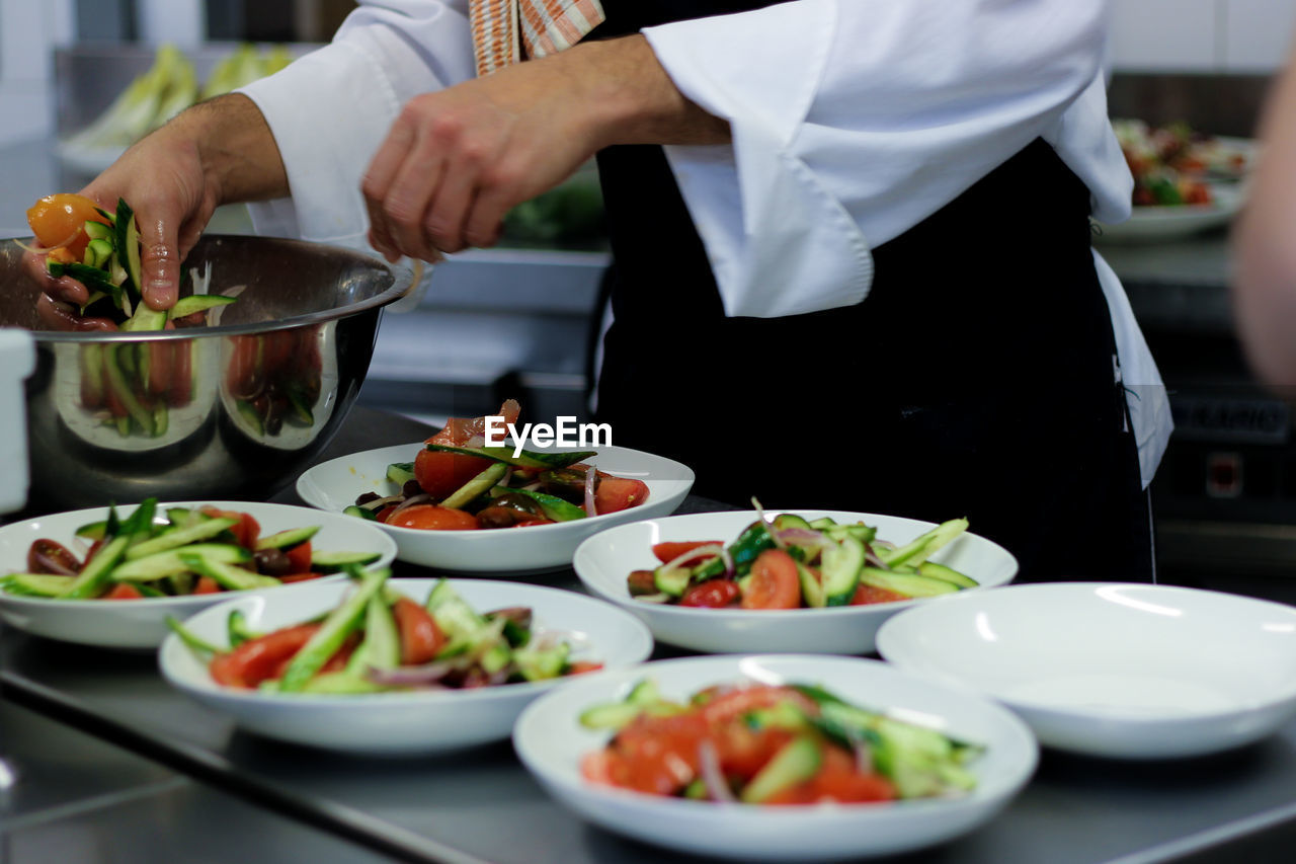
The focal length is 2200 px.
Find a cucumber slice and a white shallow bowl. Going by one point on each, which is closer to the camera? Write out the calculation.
Cucumber slice: at (519, 458), depth ≈ 127.2 cm
White shallow bowl: at (782, 827), depth ≈ 84.4 cm
Depths: 84.4 < 127.2
Answer: white shallow bowl
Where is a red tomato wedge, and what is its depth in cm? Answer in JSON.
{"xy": [260, 656], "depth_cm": 97.8}
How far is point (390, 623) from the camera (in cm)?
97.2
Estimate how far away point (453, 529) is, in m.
1.20
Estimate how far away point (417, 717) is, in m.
0.93
